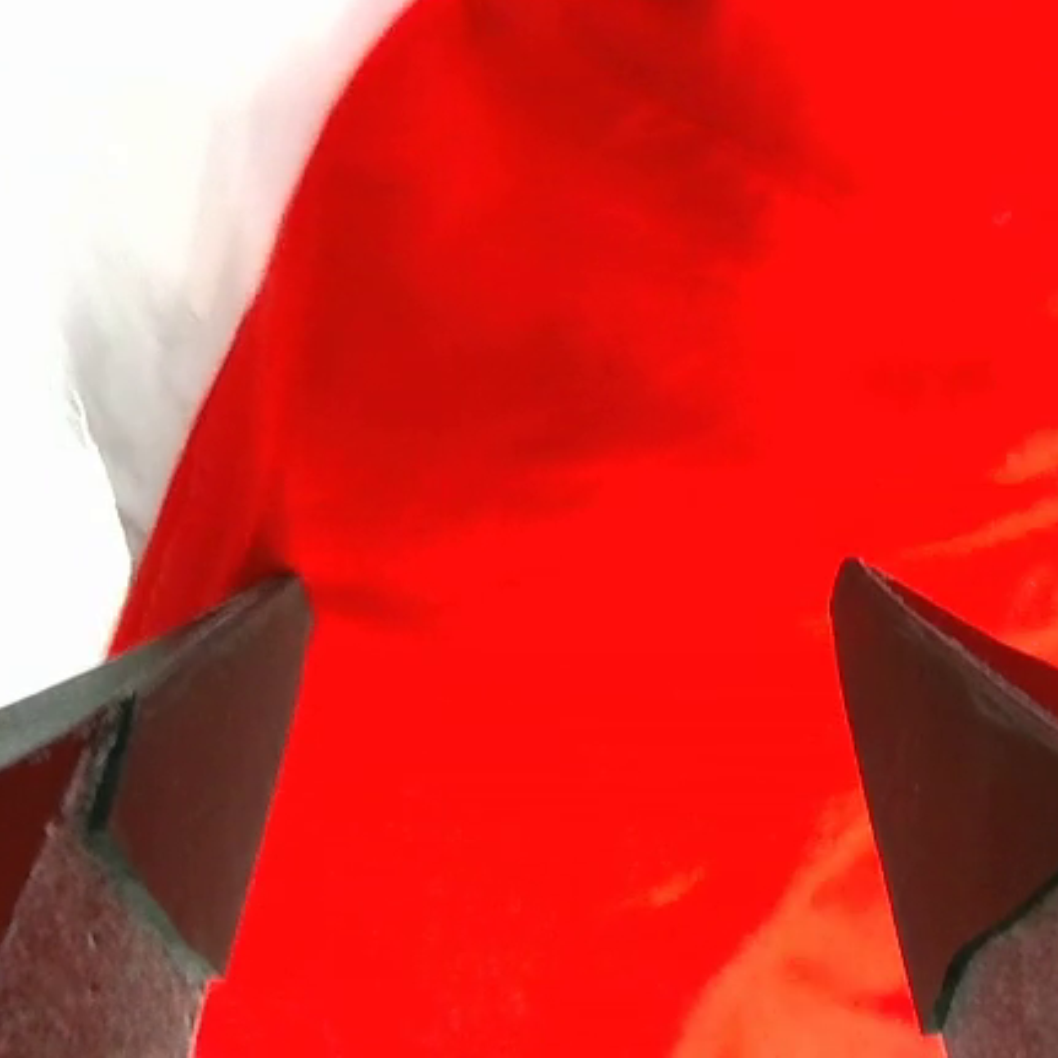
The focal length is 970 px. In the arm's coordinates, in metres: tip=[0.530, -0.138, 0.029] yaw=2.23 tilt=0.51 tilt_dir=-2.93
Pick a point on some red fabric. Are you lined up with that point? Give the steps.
Red fabric: pixel (759, 234)
Spot straight below the gripper: (543, 551)
Offset right in the image ≈ 0.033 m
Offset up in the image ≈ 0.051 m
Image right, in the arm's axes = (cos(yaw), sin(yaw)) = (cos(2.23), sin(2.23)) = (-0.612, 0.790)
Image up, in the arm's axes = (-sin(yaw), cos(yaw)) = (-0.790, -0.612)
Move = offset right × image right + offset up × image up = 0.033 × (-0.612, 0.790) + 0.051 × (-0.790, -0.612) = (-0.060, -0.005) m
Target = tip + move = (0.530, -0.138) + (-0.060, -0.005) = (0.470, -0.143) m
Length of the move = √((-0.060)² + (-0.005)²) = 0.060 m
Lined up (within 0.02 m)? 0.060 ≥ 0.02, so no
